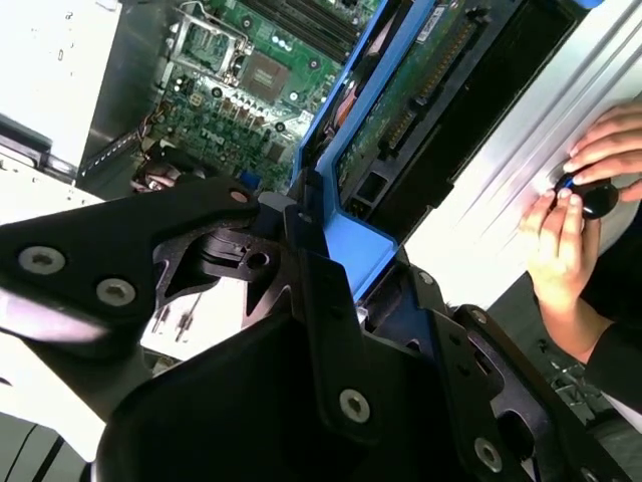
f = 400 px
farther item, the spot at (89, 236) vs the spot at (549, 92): The spot at (549, 92).
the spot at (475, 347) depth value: 4.5 inches.
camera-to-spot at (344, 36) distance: 15.1 inches.
